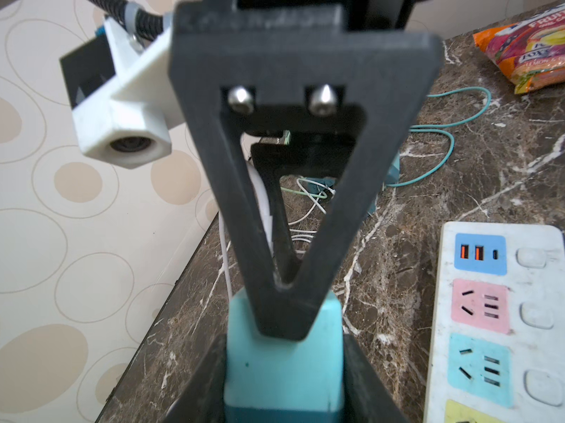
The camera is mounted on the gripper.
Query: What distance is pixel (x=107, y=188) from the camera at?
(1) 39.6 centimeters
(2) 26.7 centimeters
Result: 1
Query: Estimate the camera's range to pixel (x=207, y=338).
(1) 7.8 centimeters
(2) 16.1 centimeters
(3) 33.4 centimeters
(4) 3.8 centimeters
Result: 3
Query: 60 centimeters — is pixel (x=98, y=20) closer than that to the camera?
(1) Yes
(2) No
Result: 1
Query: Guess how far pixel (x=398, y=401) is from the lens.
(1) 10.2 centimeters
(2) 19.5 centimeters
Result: 2
